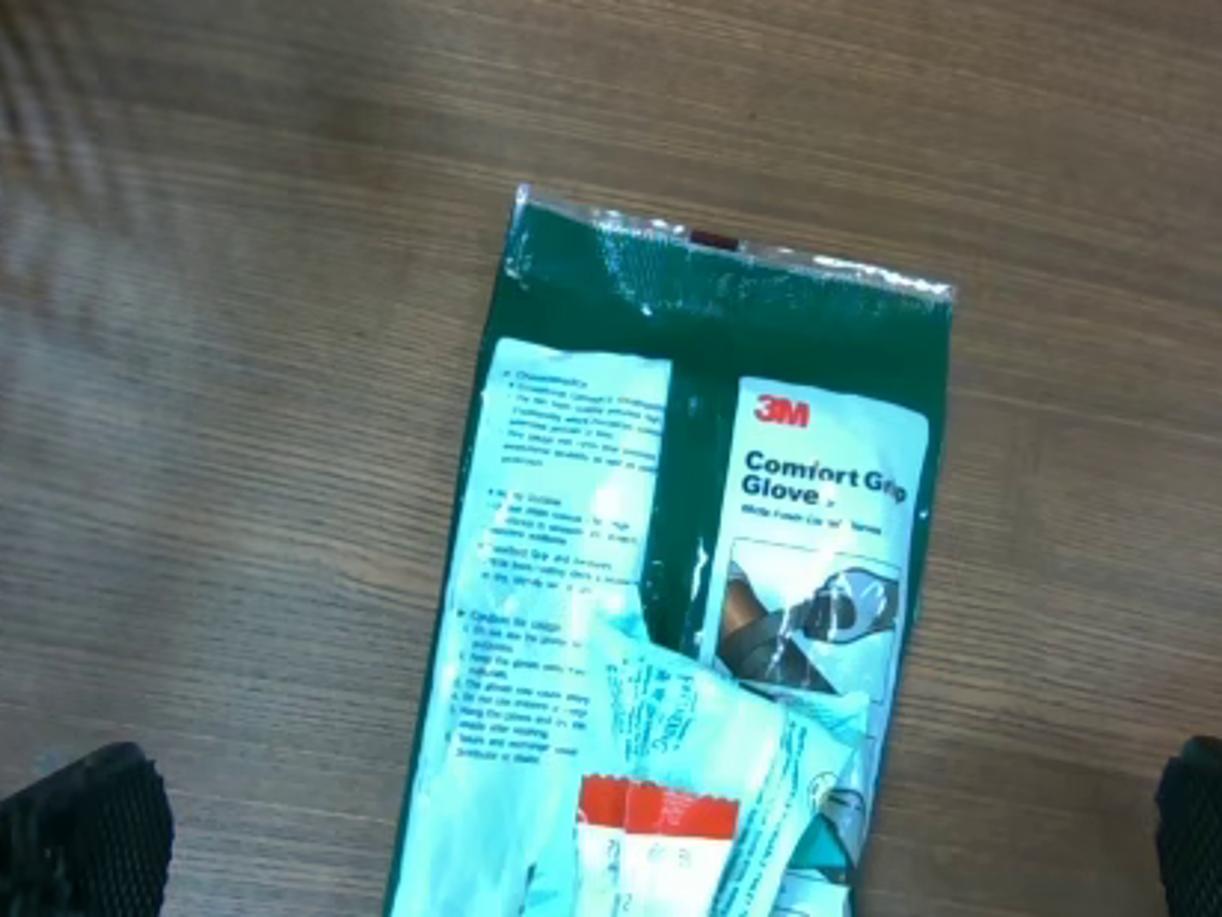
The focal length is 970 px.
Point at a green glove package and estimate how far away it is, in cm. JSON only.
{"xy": [698, 482], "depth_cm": 27.0}
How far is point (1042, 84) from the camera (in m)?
0.324
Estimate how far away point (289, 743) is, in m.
0.257
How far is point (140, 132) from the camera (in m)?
0.278
